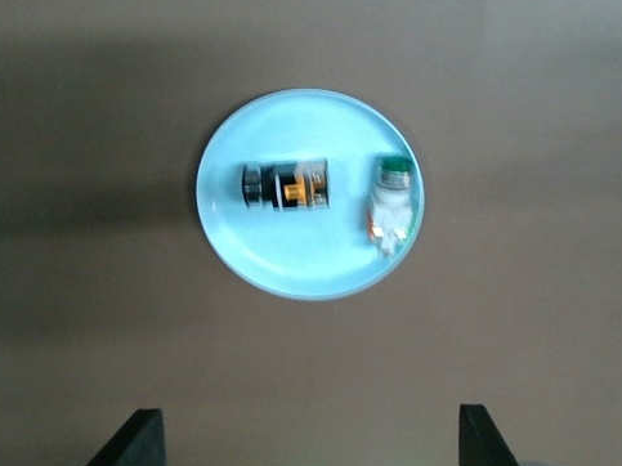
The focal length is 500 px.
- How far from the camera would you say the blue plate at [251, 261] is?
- 45.0 cm
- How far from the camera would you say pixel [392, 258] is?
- 43.2 cm
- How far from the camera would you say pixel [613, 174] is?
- 40.6 cm
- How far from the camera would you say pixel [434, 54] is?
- 36.9 cm
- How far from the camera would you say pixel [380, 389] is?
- 52.6 cm
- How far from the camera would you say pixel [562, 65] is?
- 36.8 cm
